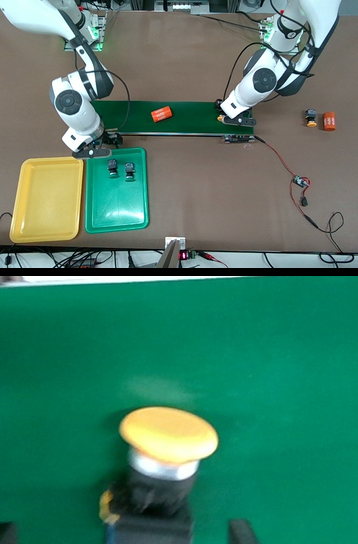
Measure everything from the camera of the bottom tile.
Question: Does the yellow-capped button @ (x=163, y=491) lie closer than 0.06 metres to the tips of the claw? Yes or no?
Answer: Yes

